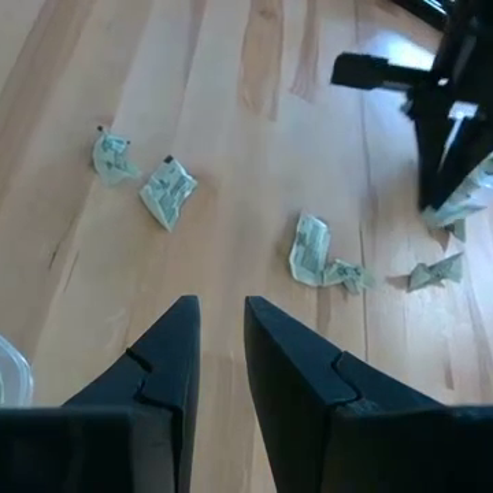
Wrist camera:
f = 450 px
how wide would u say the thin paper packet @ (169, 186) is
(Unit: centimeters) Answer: 3 cm.
